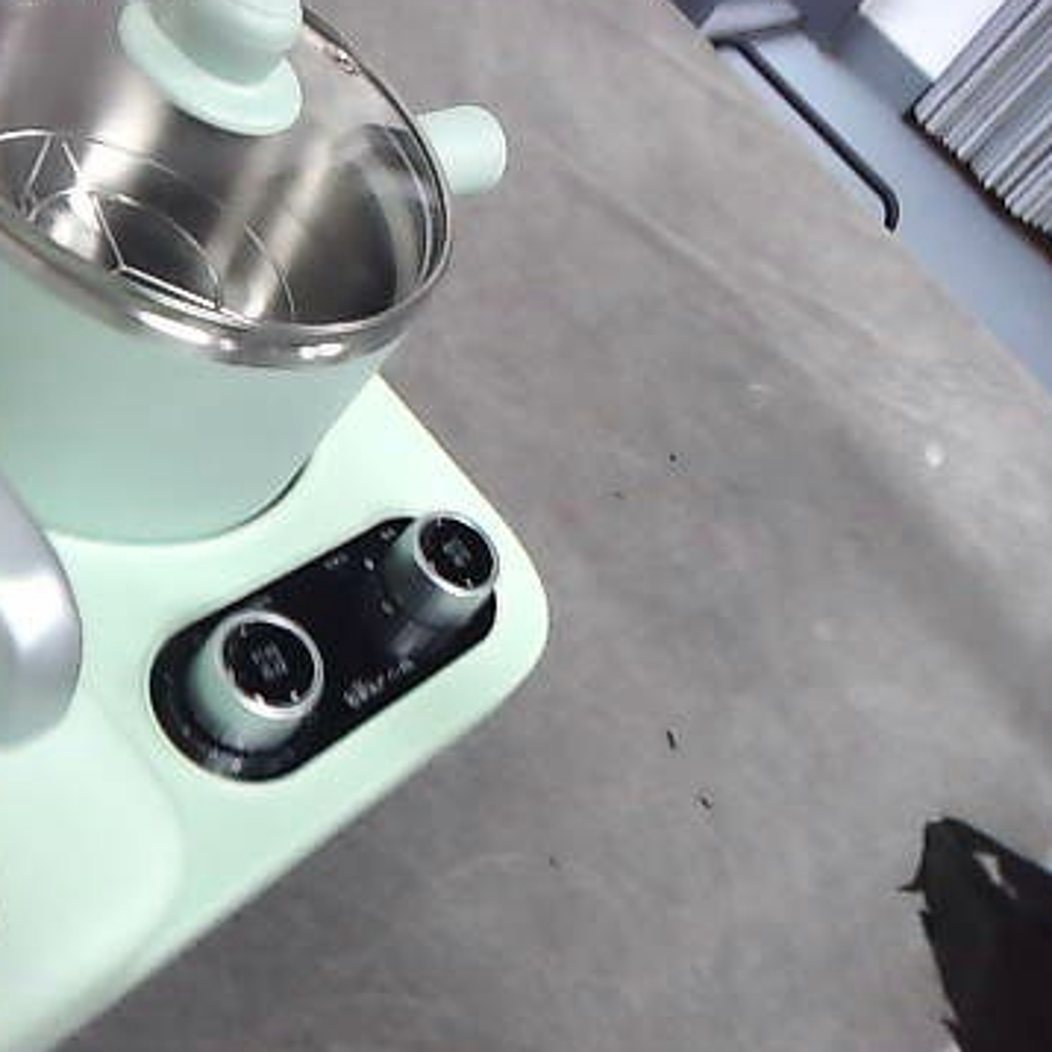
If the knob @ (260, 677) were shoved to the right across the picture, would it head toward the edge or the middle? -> the middle
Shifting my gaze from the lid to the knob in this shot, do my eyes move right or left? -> right
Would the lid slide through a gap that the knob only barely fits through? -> no
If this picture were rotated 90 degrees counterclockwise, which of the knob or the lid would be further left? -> the lid
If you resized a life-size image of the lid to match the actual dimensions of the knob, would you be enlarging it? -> no
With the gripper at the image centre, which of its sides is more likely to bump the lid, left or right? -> left
